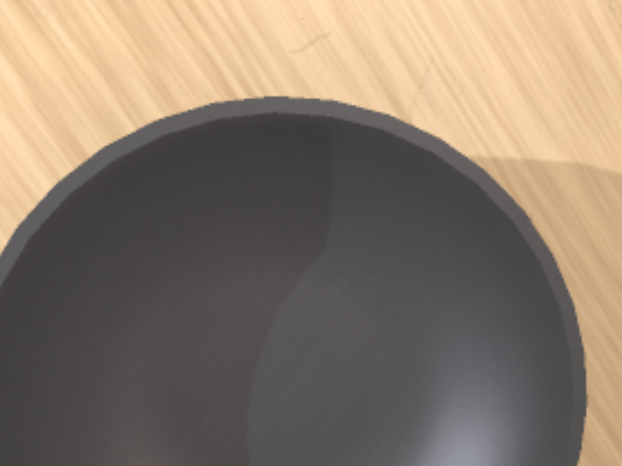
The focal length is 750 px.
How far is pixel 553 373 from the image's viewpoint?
0.527ft

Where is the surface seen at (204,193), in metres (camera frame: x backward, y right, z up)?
(-0.166, -0.024, 0.008)

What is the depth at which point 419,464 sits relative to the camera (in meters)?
0.182

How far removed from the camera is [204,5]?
6.89 inches

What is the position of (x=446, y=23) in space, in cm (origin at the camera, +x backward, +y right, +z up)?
(-18.2, 3.2, 4.8)

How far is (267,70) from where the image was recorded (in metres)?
0.178

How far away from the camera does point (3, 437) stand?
151 millimetres

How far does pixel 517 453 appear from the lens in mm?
168

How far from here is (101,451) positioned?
171 mm

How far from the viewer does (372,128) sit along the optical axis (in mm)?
147
